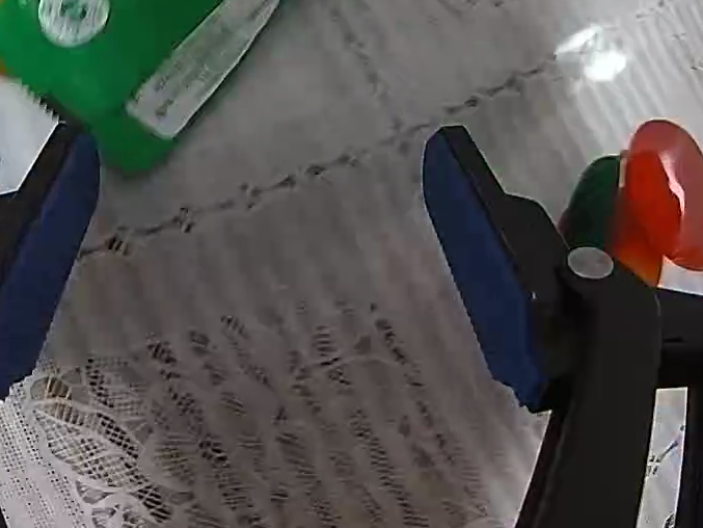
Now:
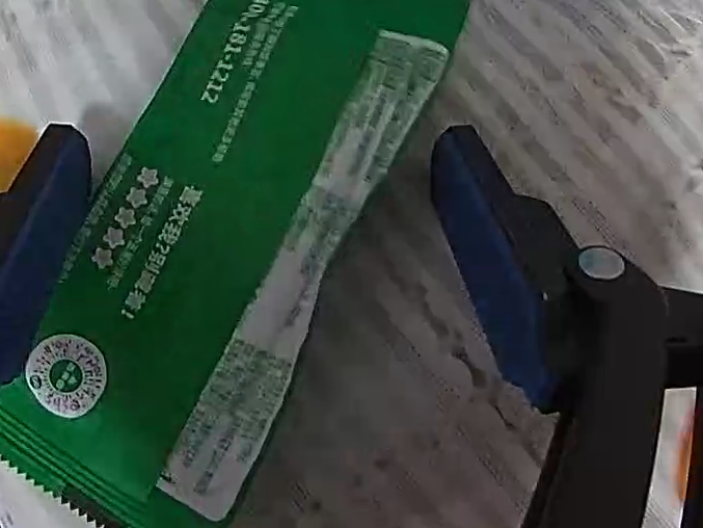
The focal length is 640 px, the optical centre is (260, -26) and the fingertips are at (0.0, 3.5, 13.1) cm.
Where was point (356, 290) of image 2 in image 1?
[304, 12]
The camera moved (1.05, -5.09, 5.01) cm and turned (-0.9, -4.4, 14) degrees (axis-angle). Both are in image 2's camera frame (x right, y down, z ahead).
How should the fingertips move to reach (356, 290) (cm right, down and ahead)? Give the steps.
In image 1: (304, 12)
Lens distortion: too large to triangulate
Estimated depth ~ 10.8 cm
Right of the camera ~ 1.8 cm
Down from the camera ~ 5.9 cm
Offset = (right, down, depth) - fingertips = (1.8, 5.9, 10.8) - (0.0, 3.5, 13.1) = (1.8, 2.4, -2.3) cm
Between the fingers? maybe
